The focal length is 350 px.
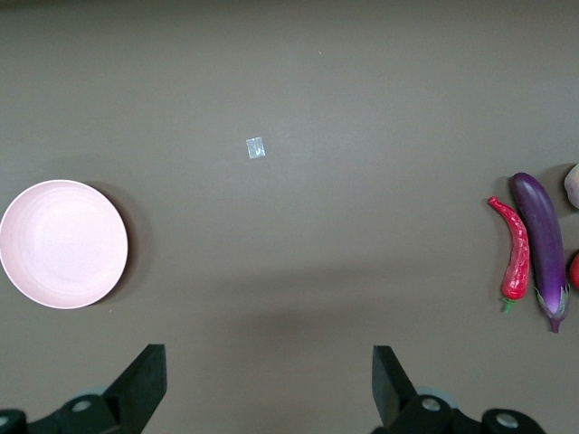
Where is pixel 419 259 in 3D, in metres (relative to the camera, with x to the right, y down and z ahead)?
(0.197, 0.059, 0.543)

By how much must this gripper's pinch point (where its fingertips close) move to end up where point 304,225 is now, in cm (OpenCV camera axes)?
(2.9, -5.5, 38.0)

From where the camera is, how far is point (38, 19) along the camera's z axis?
0.534 m

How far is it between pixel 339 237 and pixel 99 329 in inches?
16.29

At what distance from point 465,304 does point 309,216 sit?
11.05 inches

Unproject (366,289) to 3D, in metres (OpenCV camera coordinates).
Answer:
(0.116, 0.108, 0.548)

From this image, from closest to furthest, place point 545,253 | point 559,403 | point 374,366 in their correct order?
1. point 374,366
2. point 545,253
3. point 559,403

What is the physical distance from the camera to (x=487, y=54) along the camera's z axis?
521 millimetres

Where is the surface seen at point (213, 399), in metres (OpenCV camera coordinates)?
(-0.129, 0.289, 0.565)

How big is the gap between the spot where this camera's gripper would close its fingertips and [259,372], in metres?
0.438

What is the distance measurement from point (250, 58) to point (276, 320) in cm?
40.7

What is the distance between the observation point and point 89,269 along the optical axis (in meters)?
0.548

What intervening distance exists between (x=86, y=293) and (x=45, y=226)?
4.87 inches

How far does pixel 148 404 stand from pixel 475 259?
20.94 inches

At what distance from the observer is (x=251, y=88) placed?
20.97 inches

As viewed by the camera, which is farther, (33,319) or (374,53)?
(33,319)

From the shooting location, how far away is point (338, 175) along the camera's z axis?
21.18 inches

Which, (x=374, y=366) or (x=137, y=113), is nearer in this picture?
(x=374, y=366)

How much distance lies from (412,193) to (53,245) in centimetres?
56.7

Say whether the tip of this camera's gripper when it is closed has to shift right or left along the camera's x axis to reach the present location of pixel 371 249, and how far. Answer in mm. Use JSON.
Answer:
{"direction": "right", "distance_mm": 133}

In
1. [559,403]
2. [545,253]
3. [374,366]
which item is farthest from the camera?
[559,403]

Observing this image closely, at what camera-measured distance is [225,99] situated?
535 mm

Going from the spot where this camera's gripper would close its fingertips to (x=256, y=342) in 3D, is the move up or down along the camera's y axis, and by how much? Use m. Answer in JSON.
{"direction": "down", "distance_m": 0.131}

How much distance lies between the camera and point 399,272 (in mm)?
545

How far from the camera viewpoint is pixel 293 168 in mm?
539

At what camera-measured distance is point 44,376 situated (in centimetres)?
56.9

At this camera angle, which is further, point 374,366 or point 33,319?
point 33,319
